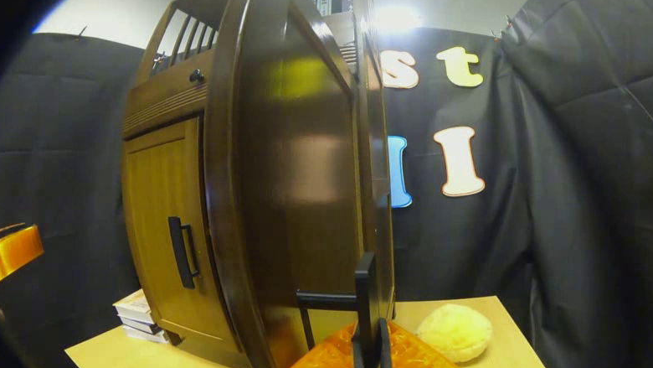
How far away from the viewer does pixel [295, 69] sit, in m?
0.178 m
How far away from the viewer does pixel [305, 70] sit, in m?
0.195 m
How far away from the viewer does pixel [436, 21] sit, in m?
1.152 m
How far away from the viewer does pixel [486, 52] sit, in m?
1.039 m
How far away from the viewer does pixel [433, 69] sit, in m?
1.085 m
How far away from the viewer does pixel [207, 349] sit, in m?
0.534 m
